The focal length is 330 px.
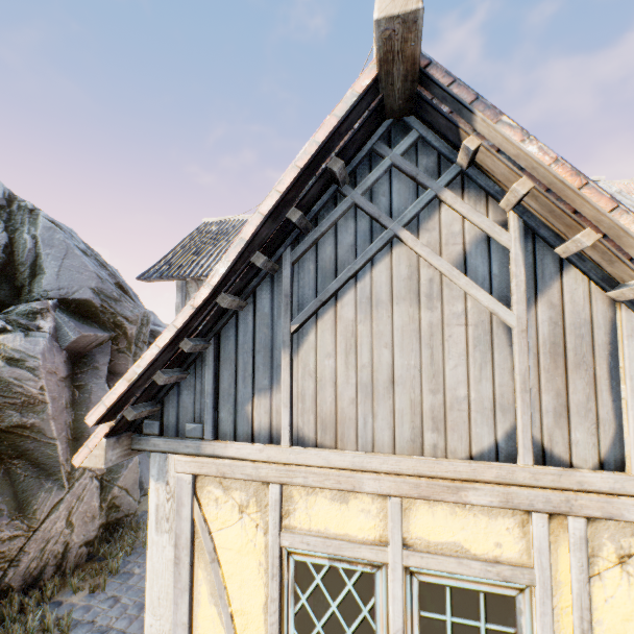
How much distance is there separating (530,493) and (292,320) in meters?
1.90

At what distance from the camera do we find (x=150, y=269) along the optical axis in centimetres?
1029

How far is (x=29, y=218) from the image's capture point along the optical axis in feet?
22.3

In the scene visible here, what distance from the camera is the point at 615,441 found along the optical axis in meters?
2.03

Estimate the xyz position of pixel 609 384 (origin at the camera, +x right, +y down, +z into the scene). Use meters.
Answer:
(1.80, 0.41, 2.06)

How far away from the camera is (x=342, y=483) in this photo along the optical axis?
232 centimetres

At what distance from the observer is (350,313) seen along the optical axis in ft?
8.12

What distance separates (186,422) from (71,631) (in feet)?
14.5

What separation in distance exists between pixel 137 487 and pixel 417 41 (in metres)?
8.74

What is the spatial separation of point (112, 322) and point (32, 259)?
1.81 metres

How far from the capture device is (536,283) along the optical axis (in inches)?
86.7

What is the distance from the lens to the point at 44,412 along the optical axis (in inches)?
211

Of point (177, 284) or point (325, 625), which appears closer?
point (325, 625)

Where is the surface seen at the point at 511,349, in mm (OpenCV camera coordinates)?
(1279, 217, 2206)

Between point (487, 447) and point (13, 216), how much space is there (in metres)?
8.97

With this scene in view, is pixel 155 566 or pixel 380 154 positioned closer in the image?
pixel 380 154

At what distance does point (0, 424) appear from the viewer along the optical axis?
515 centimetres

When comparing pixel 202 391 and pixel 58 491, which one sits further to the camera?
pixel 58 491

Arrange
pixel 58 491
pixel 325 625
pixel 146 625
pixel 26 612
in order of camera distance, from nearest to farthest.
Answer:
pixel 325 625 → pixel 146 625 → pixel 26 612 → pixel 58 491

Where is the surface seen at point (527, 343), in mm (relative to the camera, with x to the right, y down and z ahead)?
(1347, 171, 2152)

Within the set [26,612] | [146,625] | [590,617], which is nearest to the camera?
[590,617]

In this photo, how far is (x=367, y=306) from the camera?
2.45m

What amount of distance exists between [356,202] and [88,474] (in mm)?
6614
